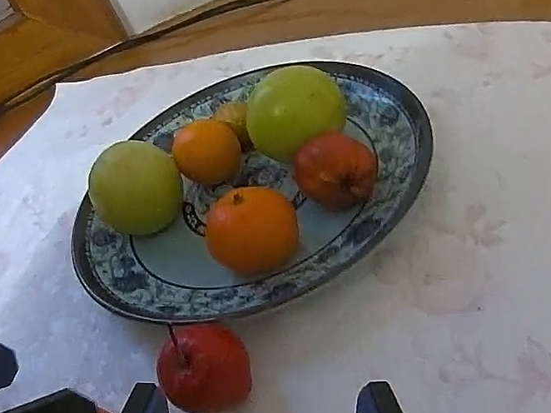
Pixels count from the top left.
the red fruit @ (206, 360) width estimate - 30 mm.
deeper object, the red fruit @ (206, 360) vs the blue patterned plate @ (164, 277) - The blue patterned plate.
